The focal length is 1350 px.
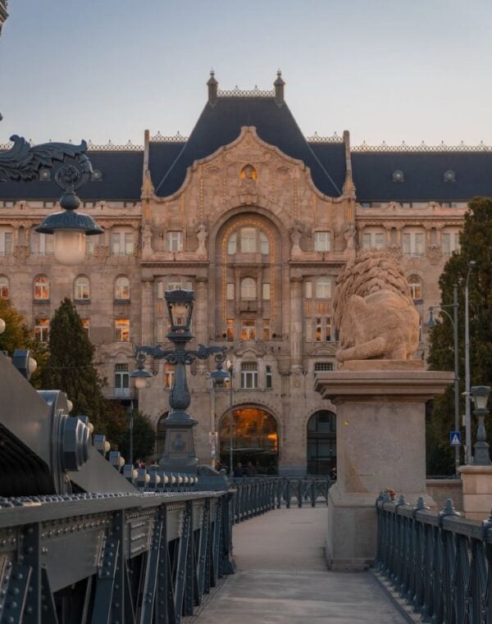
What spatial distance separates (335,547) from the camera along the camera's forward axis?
61.5 ft

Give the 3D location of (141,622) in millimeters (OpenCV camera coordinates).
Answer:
(-722, 2146, 9336)

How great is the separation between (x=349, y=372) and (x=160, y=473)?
298cm

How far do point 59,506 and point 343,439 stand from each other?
1360cm

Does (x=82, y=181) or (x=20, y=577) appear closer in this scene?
(x=20, y=577)

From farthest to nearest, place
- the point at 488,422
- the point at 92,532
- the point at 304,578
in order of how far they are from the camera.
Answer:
the point at 488,422 > the point at 304,578 > the point at 92,532

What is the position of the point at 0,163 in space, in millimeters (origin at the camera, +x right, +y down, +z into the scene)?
(-1569, -948, 8641)

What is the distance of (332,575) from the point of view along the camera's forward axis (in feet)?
58.2

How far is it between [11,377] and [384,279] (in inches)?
562

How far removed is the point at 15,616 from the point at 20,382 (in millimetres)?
1586

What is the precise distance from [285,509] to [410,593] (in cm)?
3527

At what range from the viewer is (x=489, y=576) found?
27.5 feet

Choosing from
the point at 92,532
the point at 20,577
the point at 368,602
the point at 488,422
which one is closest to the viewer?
the point at 20,577

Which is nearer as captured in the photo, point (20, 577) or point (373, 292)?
point (20, 577)

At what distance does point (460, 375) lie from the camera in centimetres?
6141

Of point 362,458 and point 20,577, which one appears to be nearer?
point 20,577

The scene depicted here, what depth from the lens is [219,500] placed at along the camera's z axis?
1927cm

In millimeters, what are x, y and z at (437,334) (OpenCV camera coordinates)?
(9080, 1089, 64125)

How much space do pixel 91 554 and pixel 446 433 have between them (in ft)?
180

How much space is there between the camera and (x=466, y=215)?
207ft

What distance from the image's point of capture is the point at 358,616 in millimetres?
12984

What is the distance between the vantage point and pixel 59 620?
22.7 feet

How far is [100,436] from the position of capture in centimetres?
1116
